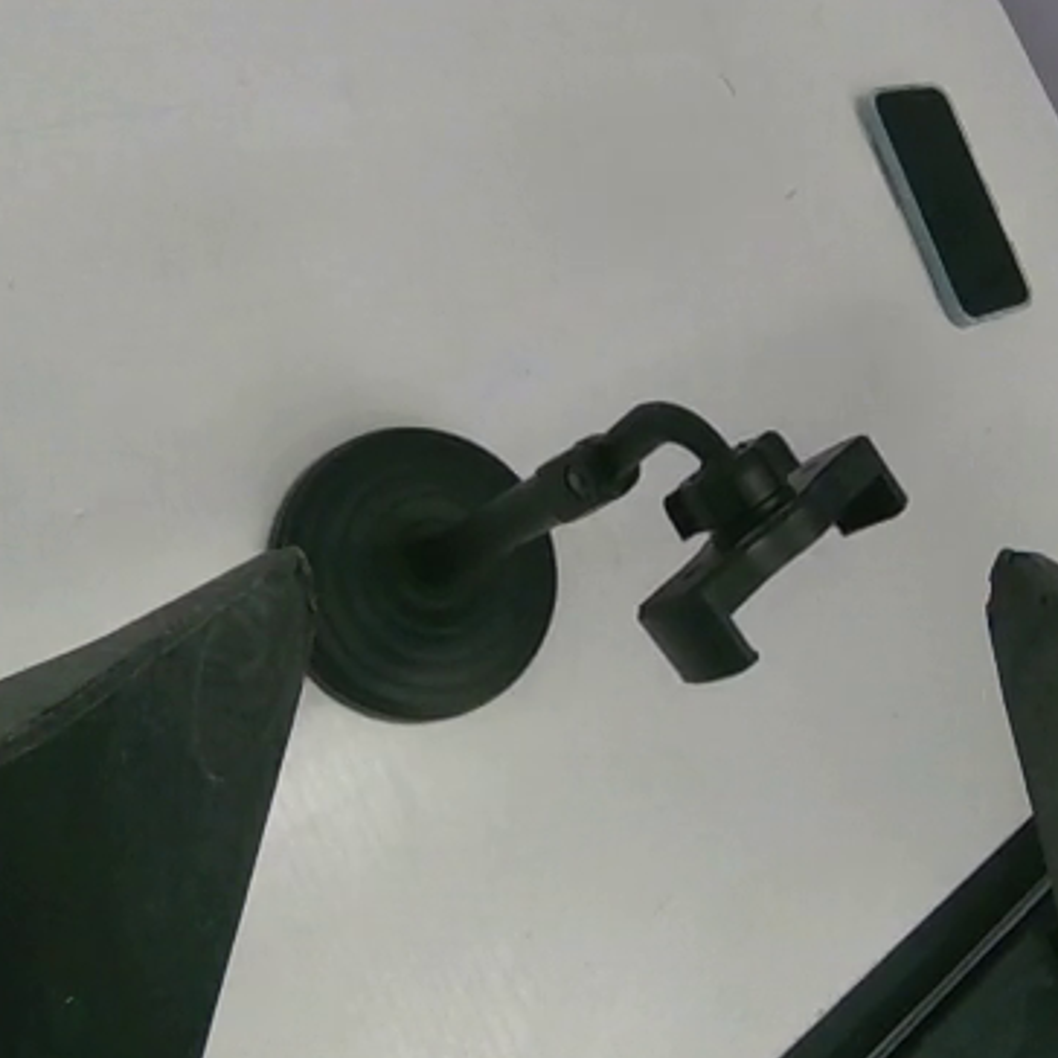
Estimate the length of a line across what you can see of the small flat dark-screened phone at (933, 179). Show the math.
Physical size: about 15.1 cm
Edges: (894, 87), (993, 317)
Size in pixels = sqrt((993 - 894)^2 + (317 - 87)^2) = 250 px
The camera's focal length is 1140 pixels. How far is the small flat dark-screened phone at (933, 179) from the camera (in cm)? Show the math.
Depth = focal length * physical size / size in pixels = 1140 * 15.1 / 250 = 68.9 cm
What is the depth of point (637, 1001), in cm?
43.7
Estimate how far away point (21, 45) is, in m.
0.417
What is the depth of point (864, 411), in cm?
59.9
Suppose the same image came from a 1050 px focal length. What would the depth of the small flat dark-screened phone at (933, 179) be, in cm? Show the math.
Depth = focal length * physical size / size in pixels = 1050 * 15.1 / 250 = 63.4 cm
